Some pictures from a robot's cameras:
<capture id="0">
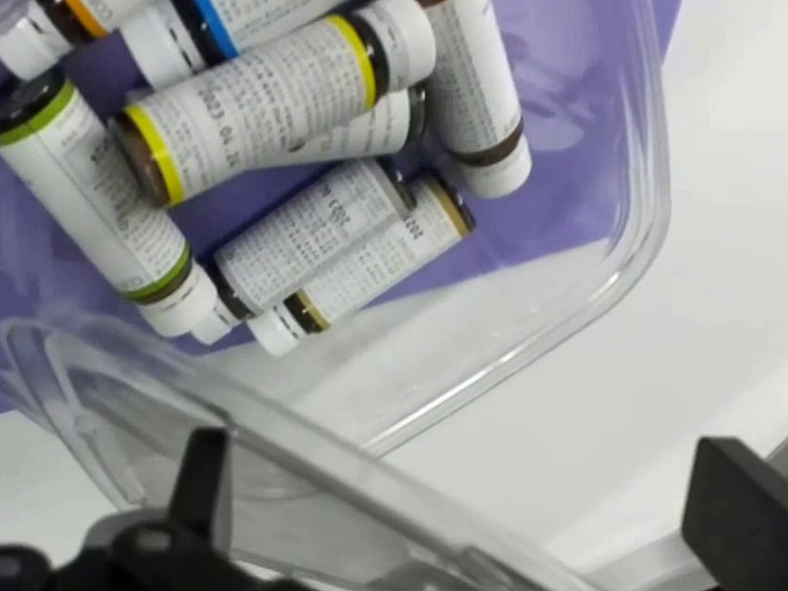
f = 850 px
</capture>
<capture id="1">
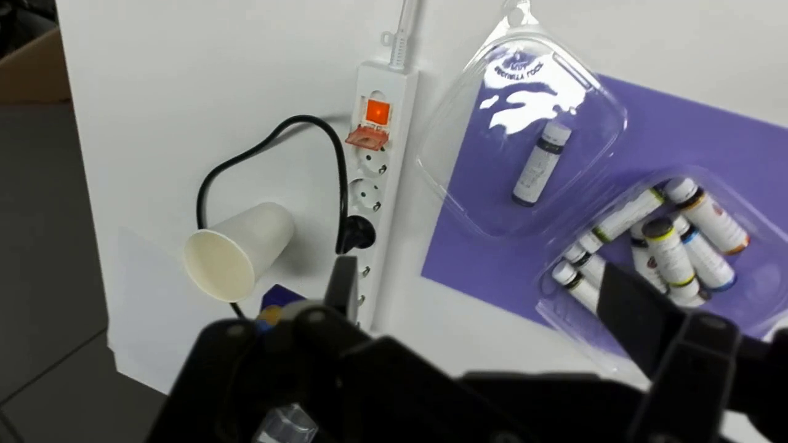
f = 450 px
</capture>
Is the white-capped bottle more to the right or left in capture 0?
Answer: Left.
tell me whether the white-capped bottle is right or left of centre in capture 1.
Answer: Right.
